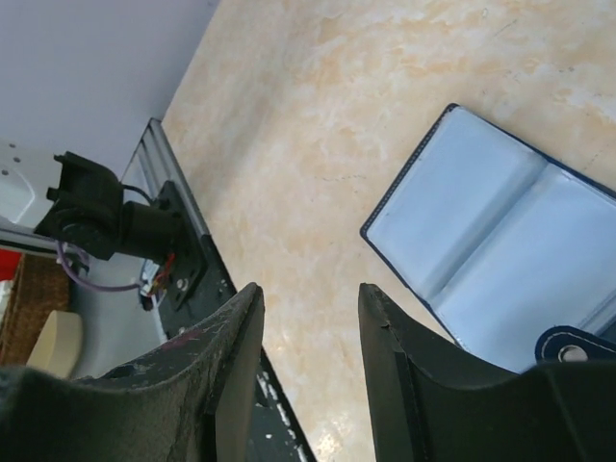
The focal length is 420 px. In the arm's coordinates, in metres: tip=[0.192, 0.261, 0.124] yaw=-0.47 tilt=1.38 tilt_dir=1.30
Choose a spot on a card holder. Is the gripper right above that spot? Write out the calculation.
Card holder: pixel (526, 252)
Where the gripper would land: (464, 333)
Gap right in the image ~ 0.043 m
Gap up in the image ~ 0.031 m
Image right, in the arm's axes = (cos(yaw), sin(yaw)) = (cos(-0.47), sin(-0.47)) = (0.892, -0.453)
Image up, in the arm's axes = (-sin(yaw), cos(yaw)) = (0.453, 0.892)
Move = gap right * image right + gap up * image up = 0.043 * (0.892, -0.453) + 0.031 * (0.453, 0.892) = (0.052, 0.008) m
New position = tip + move = (0.192, 0.261) + (0.052, 0.008) = (0.244, 0.269) m
Distance to move = sqrt(0.052**2 + 0.008**2) = 0.053 m
Lined up (within 0.02 m)? 0.053 >= 0.02, so no
